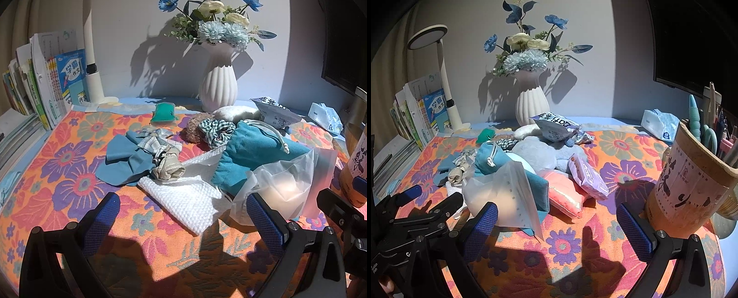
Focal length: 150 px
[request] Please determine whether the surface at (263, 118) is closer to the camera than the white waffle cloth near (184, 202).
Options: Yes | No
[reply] No
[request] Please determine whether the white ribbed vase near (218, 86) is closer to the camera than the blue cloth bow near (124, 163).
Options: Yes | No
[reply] No
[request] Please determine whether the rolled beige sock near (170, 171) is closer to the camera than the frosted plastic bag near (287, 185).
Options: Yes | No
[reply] No
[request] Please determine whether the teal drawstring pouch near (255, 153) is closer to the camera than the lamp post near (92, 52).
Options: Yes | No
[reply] Yes
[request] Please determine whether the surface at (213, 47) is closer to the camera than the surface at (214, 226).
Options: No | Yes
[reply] No
